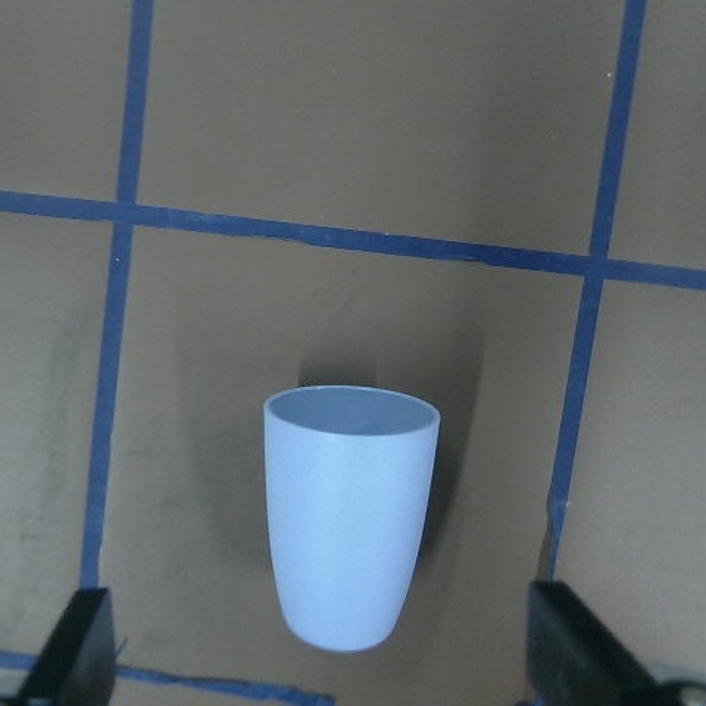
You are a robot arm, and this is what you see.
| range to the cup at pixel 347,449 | 27.4 cm |
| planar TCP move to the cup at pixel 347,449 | right by 2.0 cm, up by 0.8 cm |
